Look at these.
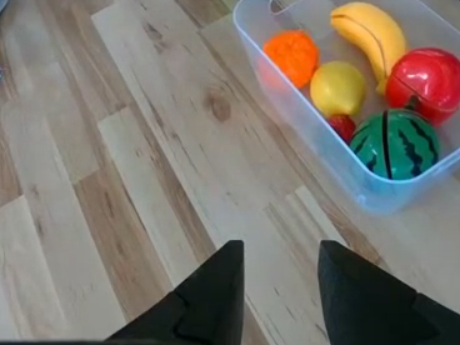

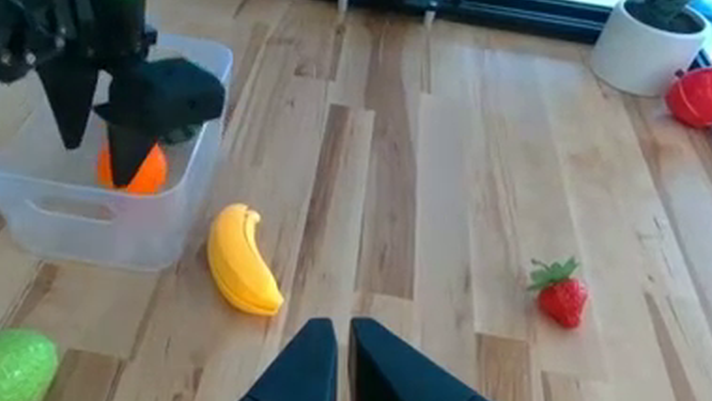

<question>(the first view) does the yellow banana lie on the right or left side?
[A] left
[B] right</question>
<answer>B</answer>
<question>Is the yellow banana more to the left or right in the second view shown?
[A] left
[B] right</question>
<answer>A</answer>
